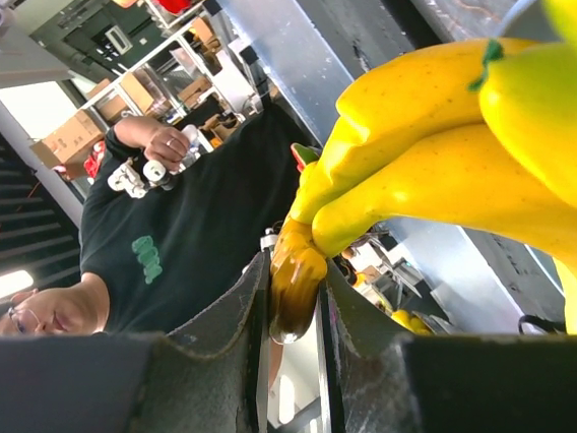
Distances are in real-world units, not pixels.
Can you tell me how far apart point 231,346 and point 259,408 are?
0.045 meters

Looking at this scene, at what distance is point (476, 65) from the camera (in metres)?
0.090

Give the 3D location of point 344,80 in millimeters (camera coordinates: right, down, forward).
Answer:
(51, -123, 354)

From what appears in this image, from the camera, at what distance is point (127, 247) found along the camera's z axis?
0.893 meters

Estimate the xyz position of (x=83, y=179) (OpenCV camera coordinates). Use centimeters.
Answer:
(-181.9, -33.2, 355.8)

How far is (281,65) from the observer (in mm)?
569

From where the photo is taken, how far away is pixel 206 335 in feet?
0.249

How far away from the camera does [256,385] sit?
100mm

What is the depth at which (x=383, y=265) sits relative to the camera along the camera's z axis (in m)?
0.982

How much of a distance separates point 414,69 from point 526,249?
21.1 centimetres

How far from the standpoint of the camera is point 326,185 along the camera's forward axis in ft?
0.389

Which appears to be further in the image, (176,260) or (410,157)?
(176,260)

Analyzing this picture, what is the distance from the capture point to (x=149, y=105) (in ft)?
10.769

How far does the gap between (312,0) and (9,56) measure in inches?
26.42

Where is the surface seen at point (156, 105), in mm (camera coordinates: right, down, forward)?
(-1092, -926, 3302)

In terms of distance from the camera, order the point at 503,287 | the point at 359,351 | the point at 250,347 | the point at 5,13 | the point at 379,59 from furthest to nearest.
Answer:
1. the point at 5,13
2. the point at 503,287
3. the point at 379,59
4. the point at 250,347
5. the point at 359,351

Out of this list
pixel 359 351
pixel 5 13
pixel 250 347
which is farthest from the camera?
pixel 5 13

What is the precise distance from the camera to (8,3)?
0.694m

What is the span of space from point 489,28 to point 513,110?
0.097 metres

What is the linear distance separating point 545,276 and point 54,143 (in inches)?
148.56

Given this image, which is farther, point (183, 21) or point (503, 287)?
point (183, 21)

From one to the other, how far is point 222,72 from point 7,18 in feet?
1.405

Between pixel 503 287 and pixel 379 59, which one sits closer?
pixel 379 59
